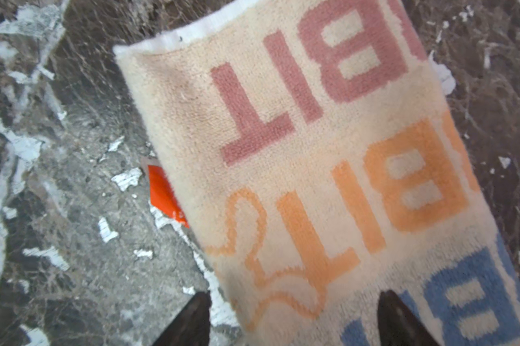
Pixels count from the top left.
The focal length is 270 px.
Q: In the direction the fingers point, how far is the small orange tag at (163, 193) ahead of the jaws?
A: about 3.5 centimetres
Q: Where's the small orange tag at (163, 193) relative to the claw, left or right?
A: left
